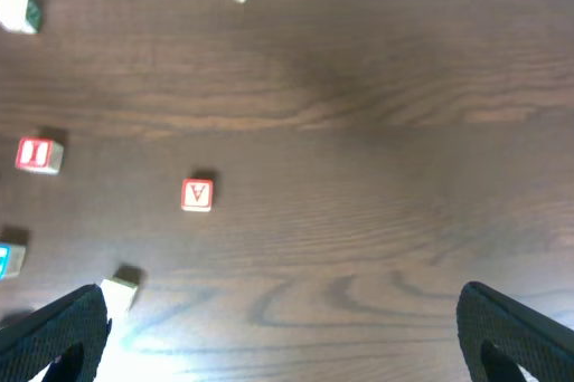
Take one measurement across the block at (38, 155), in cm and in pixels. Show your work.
Actual size ≈ 3.6 cm
Opposite edges: (37, 172), (41, 138)
Apparent size = √((41 - 37)² + (172 - 138)²) = 34 px
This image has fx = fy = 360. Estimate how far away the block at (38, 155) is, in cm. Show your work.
Distance = focal length × actual size / apparent size = 360 × 3.6 / 34 = 38.1 cm
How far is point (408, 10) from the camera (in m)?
0.499
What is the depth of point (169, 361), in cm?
38.3
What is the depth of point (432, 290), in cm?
43.8
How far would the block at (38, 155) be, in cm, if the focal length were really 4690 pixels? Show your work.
Distance = focal length × actual size / apparent size = 4690 × 3.6 / 34 = 496.6 cm
